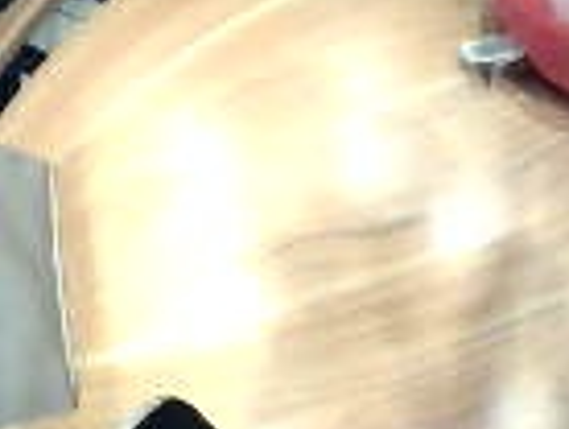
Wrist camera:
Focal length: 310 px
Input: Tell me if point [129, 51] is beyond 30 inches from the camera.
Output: no
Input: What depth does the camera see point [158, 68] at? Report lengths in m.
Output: 0.321 metres
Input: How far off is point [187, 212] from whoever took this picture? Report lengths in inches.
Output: 10.1 inches
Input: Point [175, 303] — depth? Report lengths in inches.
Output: 9.2 inches
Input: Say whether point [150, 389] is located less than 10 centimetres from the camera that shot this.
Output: no
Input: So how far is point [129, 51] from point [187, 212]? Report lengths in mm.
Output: 255 millimetres
